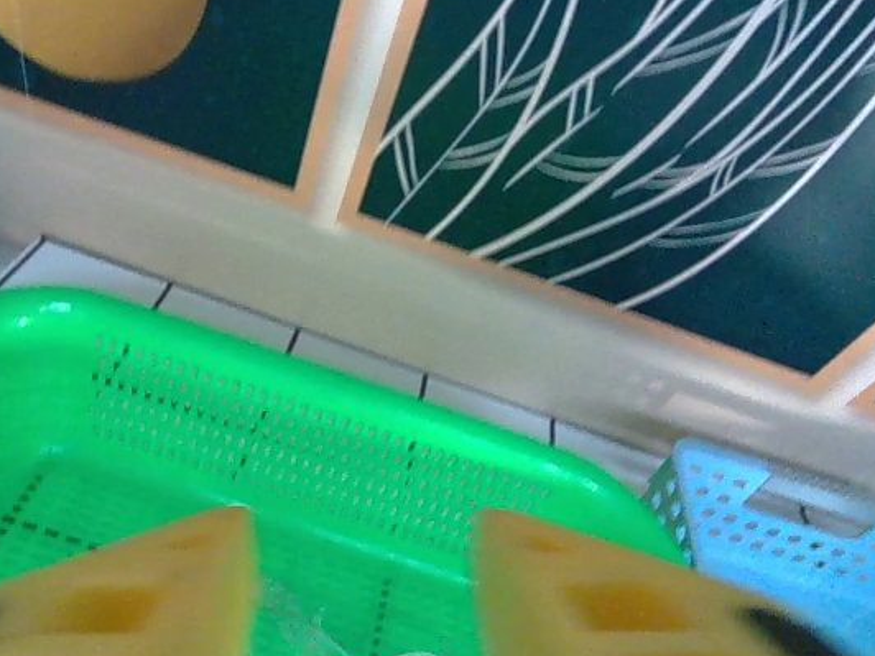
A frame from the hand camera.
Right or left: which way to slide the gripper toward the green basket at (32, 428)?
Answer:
left
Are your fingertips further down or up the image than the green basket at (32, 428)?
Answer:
down
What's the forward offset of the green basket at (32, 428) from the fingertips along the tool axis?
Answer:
206 mm
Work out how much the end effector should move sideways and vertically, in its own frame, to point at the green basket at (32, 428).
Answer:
171 mm to the left and 137 mm down
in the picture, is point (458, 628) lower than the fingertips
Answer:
yes
